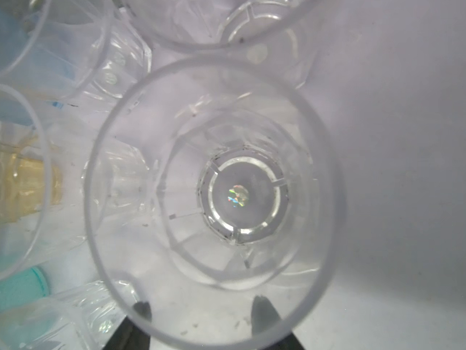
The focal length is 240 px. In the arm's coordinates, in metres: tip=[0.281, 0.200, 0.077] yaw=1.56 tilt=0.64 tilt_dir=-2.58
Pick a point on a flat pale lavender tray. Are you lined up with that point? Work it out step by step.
Flat pale lavender tray: at (425, 187)
Where the gripper would land if lowered straight down: (241, 269)
Gap right in the picture ≈ 0.095 m
Gap up in the picture ≈ 0.048 m
Picture right, in the arm's axes = (cos(yaw), sin(yaw)) = (cos(1.56), sin(1.56)) = (0.011, 1.000)
Picture up, in the arm's axes = (-sin(yaw), cos(yaw)) = (-1.000, 0.011)
Move = gap right × picture right + gap up × picture up = 0.095 × (0.011, 1.000) + 0.048 × (-1.000, 0.011) = (-0.047, 0.096) m
New position = tip + move = (0.281, 0.200) + (-0.047, 0.096) = (0.234, 0.296) m
Length of the move = √((-0.047)² + 0.096²) = 0.107 m
Lined up (within 0.02 m)? 0.107 ≥ 0.02, so no
